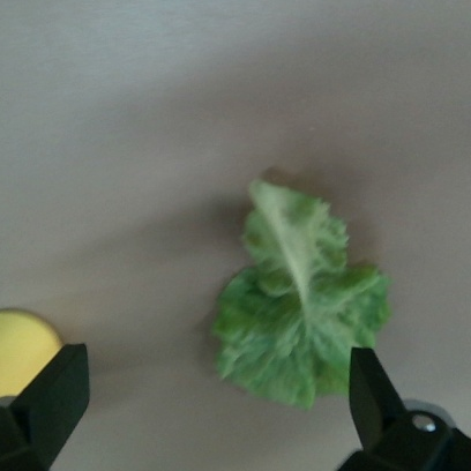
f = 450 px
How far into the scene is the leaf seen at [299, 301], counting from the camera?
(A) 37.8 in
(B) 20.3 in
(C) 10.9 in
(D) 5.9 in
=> (C)
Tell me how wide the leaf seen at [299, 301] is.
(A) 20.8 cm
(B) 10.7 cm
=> (B)
